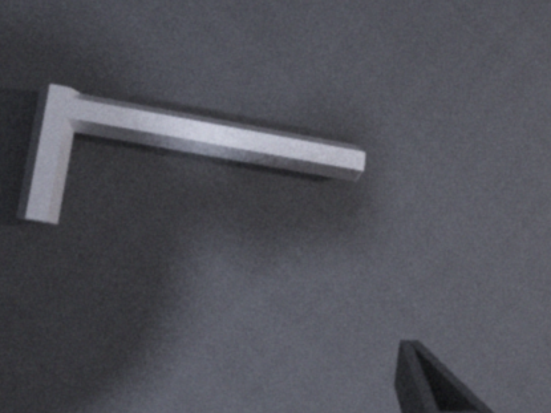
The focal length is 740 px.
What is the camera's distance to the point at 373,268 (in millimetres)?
189

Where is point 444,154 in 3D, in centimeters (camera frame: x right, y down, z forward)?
(4.4, -1.4, 19.7)

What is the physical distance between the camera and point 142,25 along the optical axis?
0.583 feet

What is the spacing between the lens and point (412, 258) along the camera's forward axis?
0.631ft

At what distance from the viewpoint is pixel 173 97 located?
17.8 cm

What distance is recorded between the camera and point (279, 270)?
0.598 ft

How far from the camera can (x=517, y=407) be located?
7.75 inches

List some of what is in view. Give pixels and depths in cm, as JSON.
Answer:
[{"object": "hex key", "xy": [159, 132], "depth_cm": 16.9}]

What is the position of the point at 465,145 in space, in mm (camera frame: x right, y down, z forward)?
(50, -16, 199)

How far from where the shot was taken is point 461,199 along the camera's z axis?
197 millimetres

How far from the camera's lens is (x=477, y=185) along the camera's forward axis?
0.199 m
